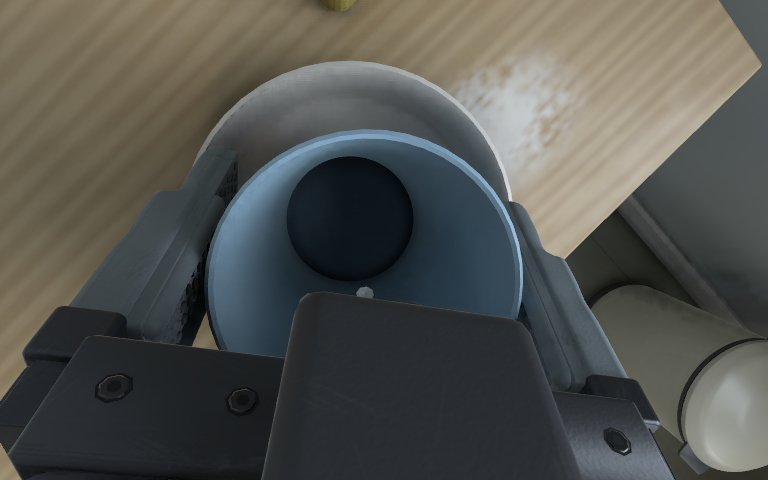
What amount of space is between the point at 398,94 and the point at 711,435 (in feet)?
2.883

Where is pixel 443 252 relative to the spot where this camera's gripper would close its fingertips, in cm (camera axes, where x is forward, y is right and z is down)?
(1.3, 2.9, 1.6)

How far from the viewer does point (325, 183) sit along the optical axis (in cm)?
21.1

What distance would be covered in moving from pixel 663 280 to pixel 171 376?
1270mm

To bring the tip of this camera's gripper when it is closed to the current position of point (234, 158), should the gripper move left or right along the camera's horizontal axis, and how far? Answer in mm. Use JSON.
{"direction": "left", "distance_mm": 41}

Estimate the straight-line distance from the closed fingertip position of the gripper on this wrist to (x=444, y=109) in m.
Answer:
0.053

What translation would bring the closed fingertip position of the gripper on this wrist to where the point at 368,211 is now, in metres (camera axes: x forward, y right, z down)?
(0.059, -0.001, -0.003)

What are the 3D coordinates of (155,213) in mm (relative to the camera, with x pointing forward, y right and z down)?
(109, -56, -7)

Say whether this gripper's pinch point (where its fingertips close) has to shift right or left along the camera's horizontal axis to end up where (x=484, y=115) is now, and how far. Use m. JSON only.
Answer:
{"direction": "right", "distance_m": 0.057}

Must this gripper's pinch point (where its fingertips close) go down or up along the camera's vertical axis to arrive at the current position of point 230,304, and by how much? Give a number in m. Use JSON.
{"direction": "down", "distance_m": 0.028}

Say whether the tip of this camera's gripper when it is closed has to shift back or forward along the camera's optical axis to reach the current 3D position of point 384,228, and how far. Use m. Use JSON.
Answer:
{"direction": "forward", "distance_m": 0.061}

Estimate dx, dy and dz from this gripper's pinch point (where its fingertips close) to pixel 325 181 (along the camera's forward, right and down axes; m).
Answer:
(0.053, -0.022, -0.017)

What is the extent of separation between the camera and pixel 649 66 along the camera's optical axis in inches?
8.94

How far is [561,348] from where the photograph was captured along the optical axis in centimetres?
10.3

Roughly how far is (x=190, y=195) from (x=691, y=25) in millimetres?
253

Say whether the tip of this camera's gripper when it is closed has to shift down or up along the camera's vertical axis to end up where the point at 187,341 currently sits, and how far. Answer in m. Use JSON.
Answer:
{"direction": "down", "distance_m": 0.036}

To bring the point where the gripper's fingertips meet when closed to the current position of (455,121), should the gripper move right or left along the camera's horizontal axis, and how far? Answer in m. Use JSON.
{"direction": "right", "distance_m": 0.035}

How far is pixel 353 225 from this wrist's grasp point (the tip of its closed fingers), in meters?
0.060

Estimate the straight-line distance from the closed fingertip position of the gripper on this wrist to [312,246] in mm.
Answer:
67

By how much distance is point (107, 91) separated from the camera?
0.659ft
